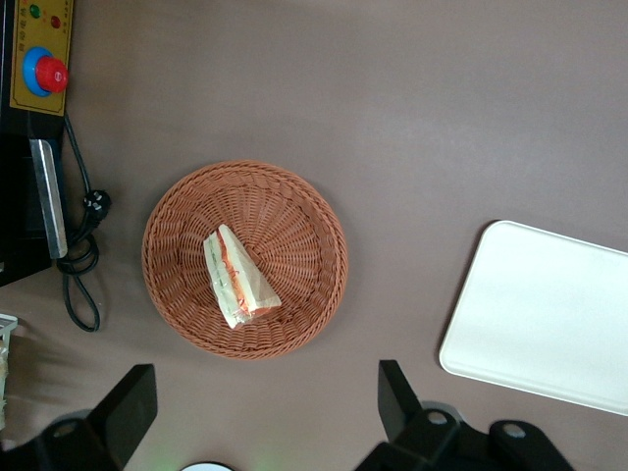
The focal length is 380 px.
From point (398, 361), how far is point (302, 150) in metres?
0.376

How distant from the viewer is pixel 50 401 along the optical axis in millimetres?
648

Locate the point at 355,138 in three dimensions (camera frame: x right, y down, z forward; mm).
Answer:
(57, -149, 557)

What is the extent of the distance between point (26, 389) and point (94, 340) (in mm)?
154

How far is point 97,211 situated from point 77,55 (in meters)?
0.220

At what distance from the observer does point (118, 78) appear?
21.26 inches

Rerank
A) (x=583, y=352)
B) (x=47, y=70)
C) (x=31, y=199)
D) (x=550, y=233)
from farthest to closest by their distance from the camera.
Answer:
(x=583, y=352)
(x=550, y=233)
(x=31, y=199)
(x=47, y=70)

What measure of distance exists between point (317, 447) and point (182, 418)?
0.242 meters

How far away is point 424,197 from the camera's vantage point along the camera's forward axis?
57.5cm

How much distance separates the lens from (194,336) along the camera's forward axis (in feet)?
1.849

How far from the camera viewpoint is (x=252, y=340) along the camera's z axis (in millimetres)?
583

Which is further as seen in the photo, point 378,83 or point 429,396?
point 429,396

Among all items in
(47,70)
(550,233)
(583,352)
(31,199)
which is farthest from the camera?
(583,352)

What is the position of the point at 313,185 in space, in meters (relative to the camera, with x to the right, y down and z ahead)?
(-0.005, -0.082, 0.571)

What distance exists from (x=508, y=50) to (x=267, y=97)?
347 mm

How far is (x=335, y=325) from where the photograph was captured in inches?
24.35

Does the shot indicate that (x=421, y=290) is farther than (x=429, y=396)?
No

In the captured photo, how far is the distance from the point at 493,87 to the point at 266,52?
32.7 cm

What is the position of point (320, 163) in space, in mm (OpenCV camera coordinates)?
(5, -114, 564)

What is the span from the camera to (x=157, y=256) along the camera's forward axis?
0.546 metres

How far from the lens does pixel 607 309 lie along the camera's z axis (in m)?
0.609

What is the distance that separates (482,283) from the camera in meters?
0.600

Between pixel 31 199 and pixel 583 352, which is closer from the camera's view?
pixel 31 199
